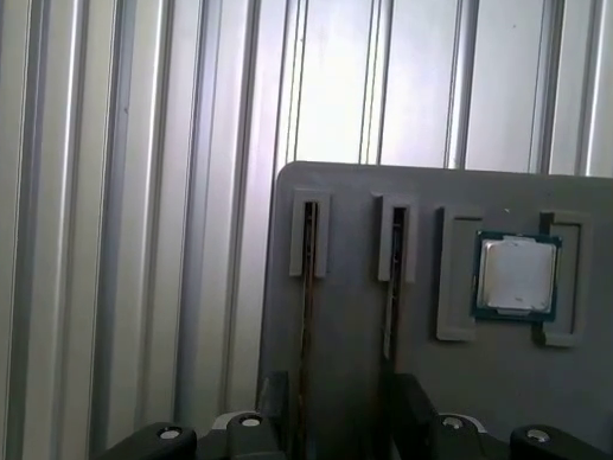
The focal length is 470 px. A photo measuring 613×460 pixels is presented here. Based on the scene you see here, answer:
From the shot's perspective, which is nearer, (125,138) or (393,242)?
(393,242)

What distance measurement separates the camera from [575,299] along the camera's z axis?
19.8 cm

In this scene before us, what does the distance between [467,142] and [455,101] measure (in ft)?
0.065

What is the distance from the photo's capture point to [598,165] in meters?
0.214

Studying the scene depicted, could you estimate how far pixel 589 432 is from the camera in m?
0.208

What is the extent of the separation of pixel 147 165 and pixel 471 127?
5.91 inches

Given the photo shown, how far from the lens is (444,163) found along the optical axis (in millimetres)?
215

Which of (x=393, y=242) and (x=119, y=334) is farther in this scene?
(x=119, y=334)

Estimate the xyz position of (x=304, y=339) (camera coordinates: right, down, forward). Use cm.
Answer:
(-0.1, 4.9, 20.9)

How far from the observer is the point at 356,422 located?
21.0 cm

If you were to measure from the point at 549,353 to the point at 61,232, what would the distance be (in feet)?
0.760

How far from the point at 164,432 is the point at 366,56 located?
0.584ft

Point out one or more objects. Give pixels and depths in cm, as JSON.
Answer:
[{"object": "ram", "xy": [307, 298], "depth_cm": 20.8}, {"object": "grey holder plate", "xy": [486, 403], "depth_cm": 20.9}]

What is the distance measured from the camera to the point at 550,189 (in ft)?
0.681

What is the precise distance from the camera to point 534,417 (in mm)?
209

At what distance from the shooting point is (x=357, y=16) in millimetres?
216

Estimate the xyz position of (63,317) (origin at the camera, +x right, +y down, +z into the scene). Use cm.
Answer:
(-11.5, 4.1, 22.0)
